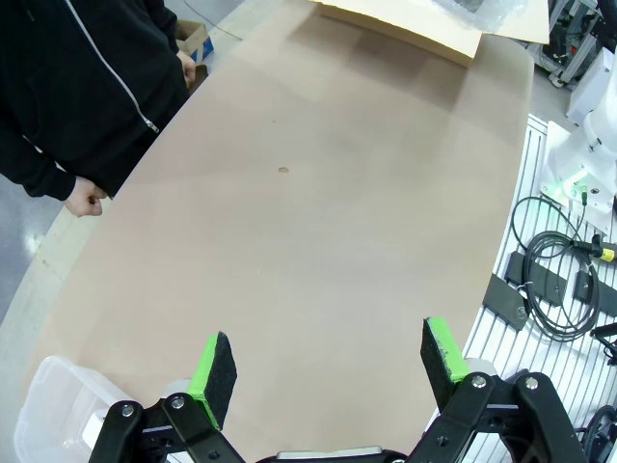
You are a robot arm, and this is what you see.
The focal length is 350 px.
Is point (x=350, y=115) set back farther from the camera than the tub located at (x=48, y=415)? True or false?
True
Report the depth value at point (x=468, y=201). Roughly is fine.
Approx. 510 mm
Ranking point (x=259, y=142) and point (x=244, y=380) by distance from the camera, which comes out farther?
Point (x=259, y=142)
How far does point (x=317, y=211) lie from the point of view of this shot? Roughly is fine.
Approx. 511 mm
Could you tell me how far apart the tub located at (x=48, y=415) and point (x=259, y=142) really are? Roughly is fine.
Approx. 548 mm
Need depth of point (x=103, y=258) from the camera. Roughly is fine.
Approx. 497 mm
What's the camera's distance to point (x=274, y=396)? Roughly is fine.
Approx. 427 mm
